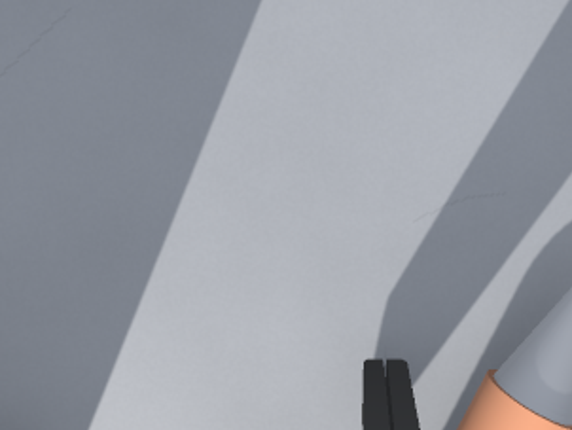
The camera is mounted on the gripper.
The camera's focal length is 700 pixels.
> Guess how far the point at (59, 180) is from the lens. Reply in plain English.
Estimated at 12.7 centimeters.
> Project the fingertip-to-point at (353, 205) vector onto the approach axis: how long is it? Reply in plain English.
1.4 centimeters.
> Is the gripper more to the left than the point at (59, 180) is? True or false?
false
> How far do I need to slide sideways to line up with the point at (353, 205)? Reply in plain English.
Estimate: 0.6 centimeters to the left.
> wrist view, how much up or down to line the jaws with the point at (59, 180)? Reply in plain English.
That's 3.4 centimeters up, gripper frame.
